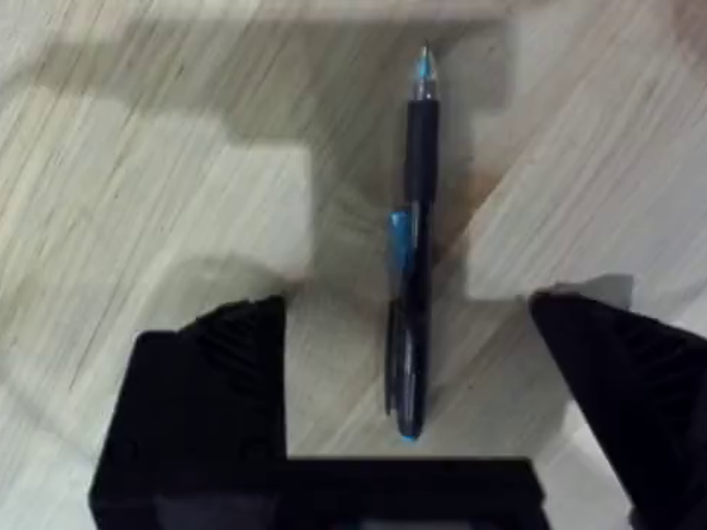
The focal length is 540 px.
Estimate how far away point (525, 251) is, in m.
0.20
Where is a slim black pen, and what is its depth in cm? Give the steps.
Position in the image: (410, 308)
Opposite edges: (403, 434), (422, 50)
Size in the image = √((422 − 403)² + (434 − 50)²) = 384 px
Actual size ≈ 14.3 cm
Depth = focal length × actual size / size in the image = 540 × 14.3 / 384 = 20.1 cm
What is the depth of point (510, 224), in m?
0.20
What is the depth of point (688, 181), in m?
0.20
